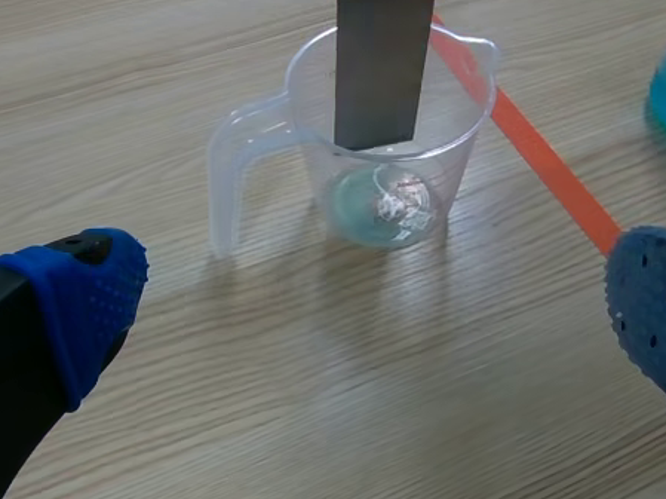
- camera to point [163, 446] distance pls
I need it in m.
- 0.256 m or so.
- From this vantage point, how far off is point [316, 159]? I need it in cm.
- Around 25.7 cm.
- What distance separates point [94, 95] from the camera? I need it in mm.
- The camera is 372 mm from point [94, 95].
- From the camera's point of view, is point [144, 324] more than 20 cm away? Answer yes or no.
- yes
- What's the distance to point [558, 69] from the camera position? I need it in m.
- Roughly 0.383 m.
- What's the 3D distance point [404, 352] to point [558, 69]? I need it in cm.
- Around 23.1 cm, point to point.
